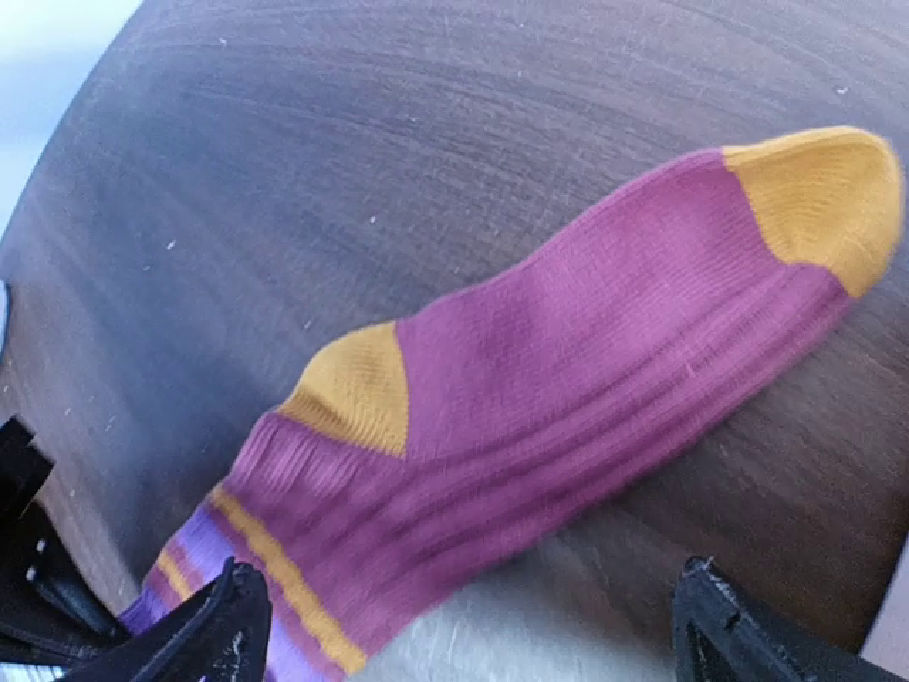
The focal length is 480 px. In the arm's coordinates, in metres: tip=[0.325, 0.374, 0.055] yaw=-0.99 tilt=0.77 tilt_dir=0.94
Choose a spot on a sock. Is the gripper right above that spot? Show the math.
Sock: pixel (449, 432)
Spot straight below the gripper: (512, 566)
Gap right in the image: about -0.016 m
Gap up in the image: about 0.039 m
Image right, in the arm's axes = (cos(yaw), sin(yaw)) = (cos(-0.99), sin(-0.99)) = (0.549, -0.836)
Image up, in the arm's axes = (-sin(yaw), cos(yaw)) = (0.836, 0.549)
Move = gap right * image right + gap up * image up = -0.016 * (0.549, -0.836) + 0.039 * (0.836, 0.549) = (0.024, 0.035) m
New position = tip + move = (0.325, 0.374) + (0.024, 0.035) = (0.349, 0.409) m
Distance to move = sqrt(0.024^2 + 0.035^2) = 0.042 m
Lined up (within 0.02 m)? 0.042 >= 0.02, so no
